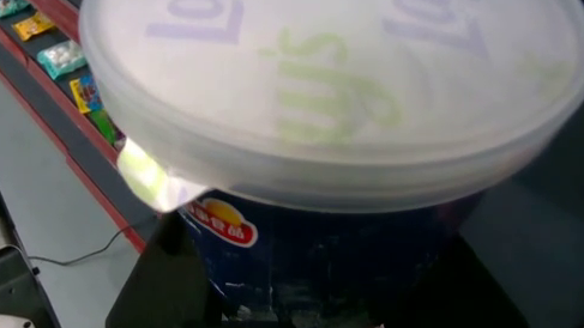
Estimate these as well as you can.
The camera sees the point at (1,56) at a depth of 158 centimeters.
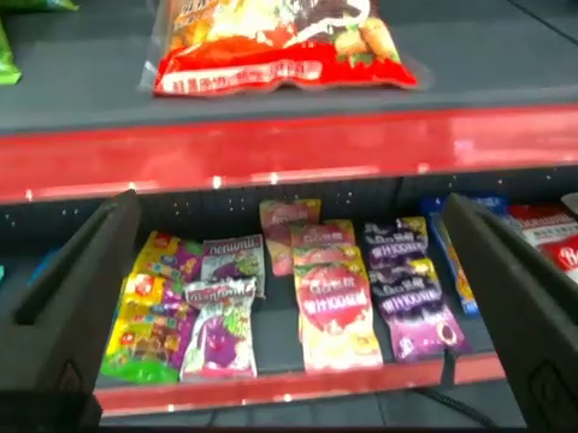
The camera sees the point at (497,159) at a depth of 28 centimeters.
